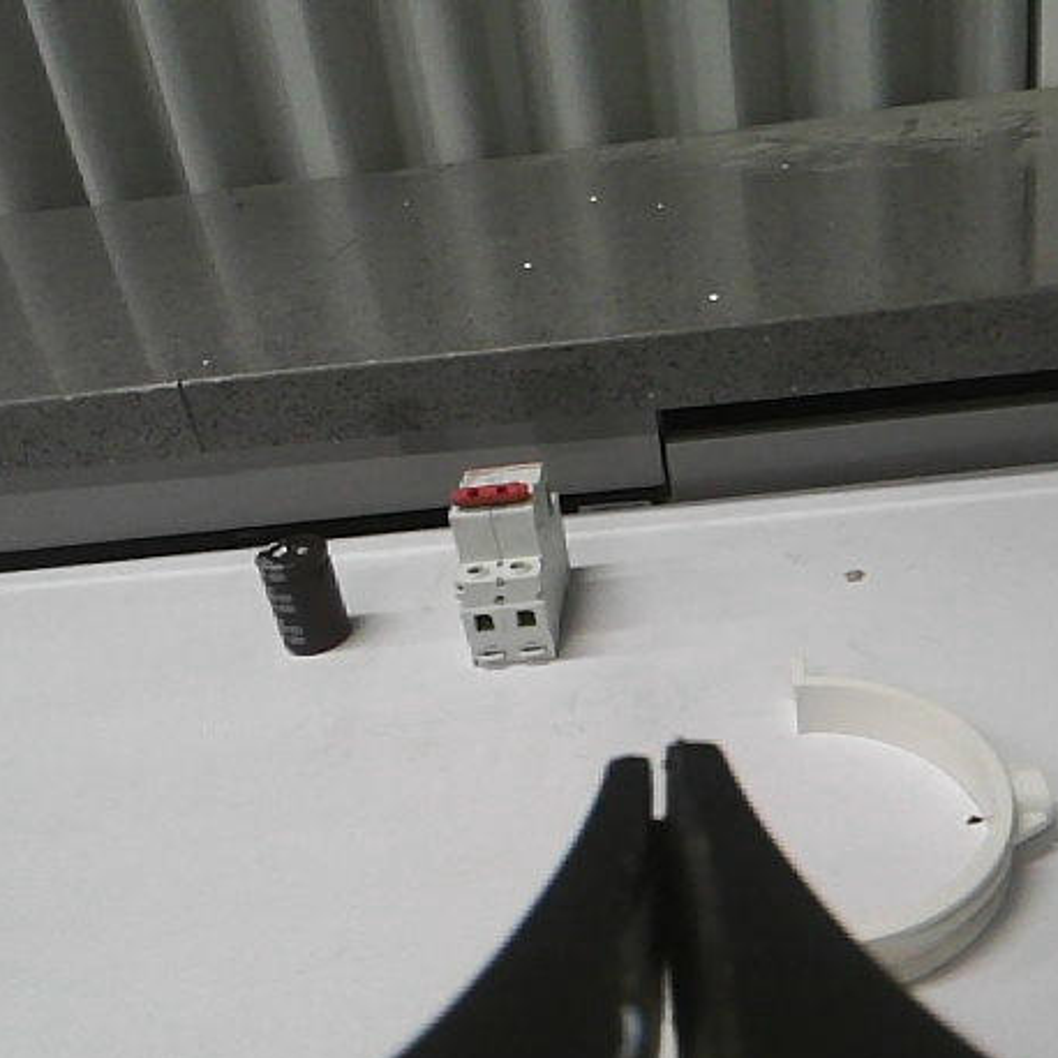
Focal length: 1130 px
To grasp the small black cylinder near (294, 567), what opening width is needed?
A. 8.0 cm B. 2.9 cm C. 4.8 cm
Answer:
B
